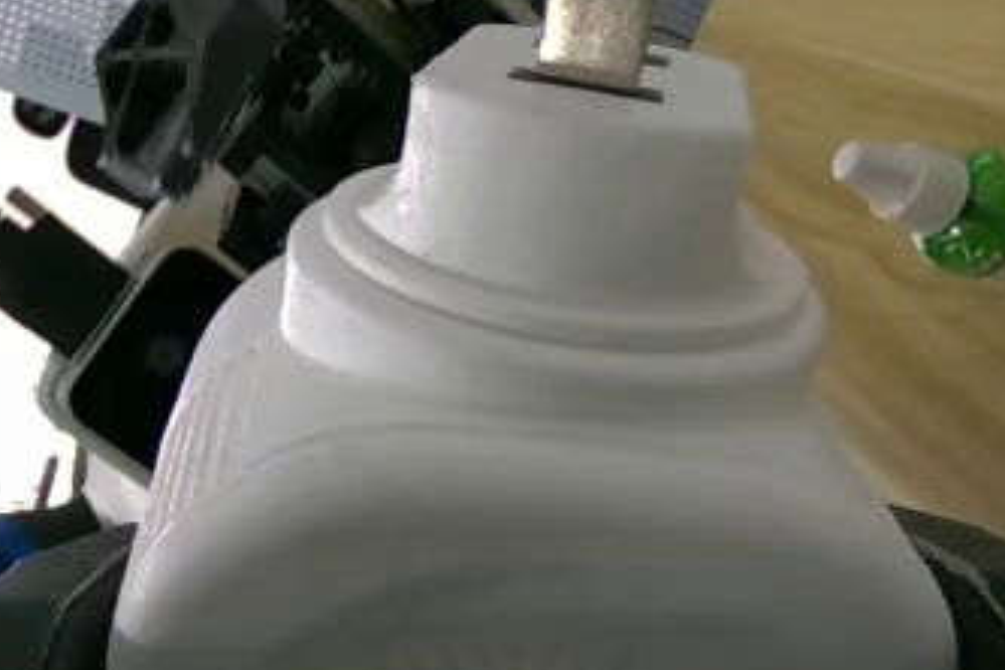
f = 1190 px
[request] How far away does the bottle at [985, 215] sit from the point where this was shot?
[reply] roughly 0.390 meters
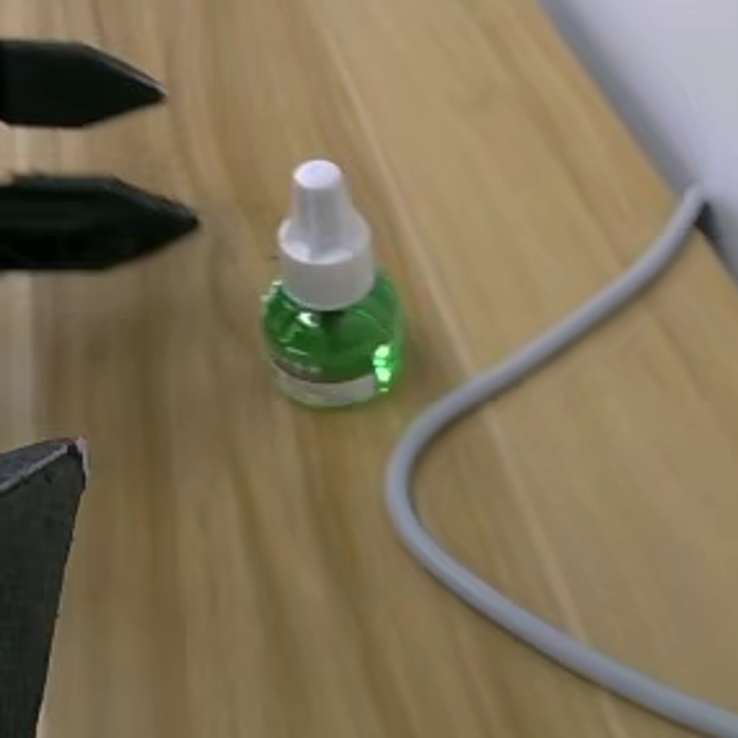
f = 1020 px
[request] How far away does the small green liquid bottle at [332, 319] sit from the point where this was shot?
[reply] roughly 0.298 meters
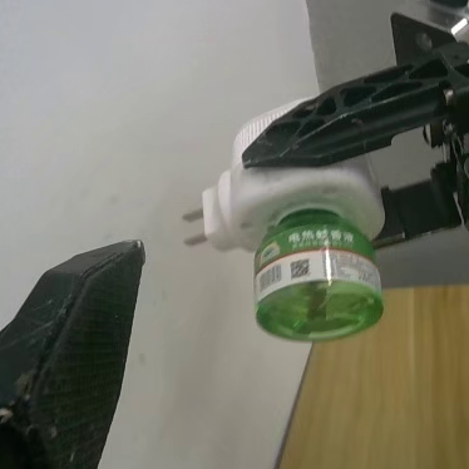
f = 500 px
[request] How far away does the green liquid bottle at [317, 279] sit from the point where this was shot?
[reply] roughly 0.128 meters
